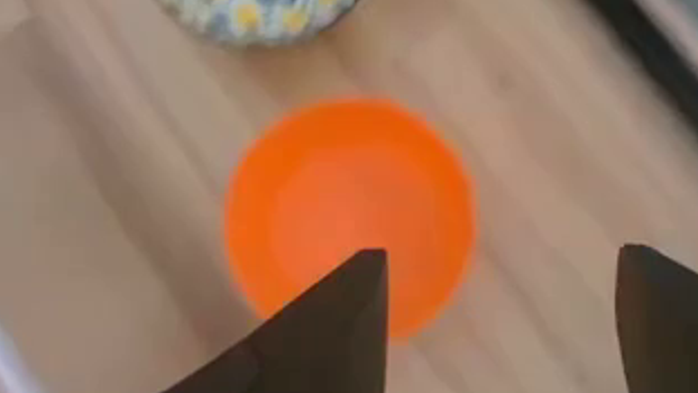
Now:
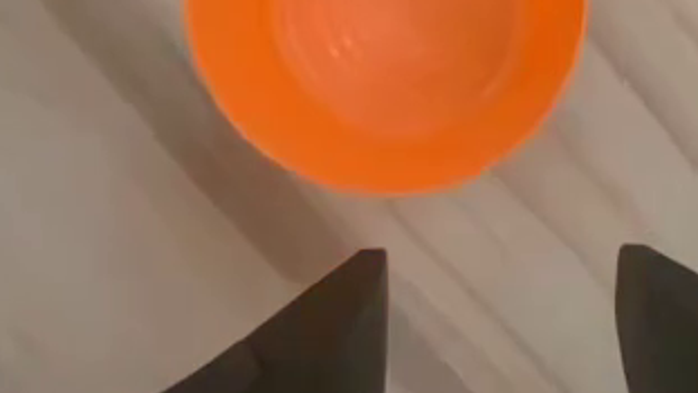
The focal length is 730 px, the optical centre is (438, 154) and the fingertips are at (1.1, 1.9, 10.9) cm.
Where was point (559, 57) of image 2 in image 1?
[459, 253]
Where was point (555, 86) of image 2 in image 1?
[457, 272]
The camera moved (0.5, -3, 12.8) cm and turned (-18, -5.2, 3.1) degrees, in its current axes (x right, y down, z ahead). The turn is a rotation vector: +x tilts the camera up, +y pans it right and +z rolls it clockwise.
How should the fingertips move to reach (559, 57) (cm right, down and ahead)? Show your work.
In image 1: (459, 253)
Lens distortion: small, but the parallax is too slight for a reliable depth
Depth ≈ 22.0 cm
Right of the camera = (x − centre x) × depth ÷ focal length = (559 − 438) × 22.0 ÷ 730 = 3.6 cm
Down from the camera = (y − centre y) × depth ÷ focal length = (57 − 154) × 22.0 ÷ 730 = -2.9 cm
From the fingertips = (right, down, depth) − fingertips = (3.6, -2.9, 22.0) − (1.1, 1.9, 10.9) = (2.5, -4.8, 11.1) cm
Between the fingers? no
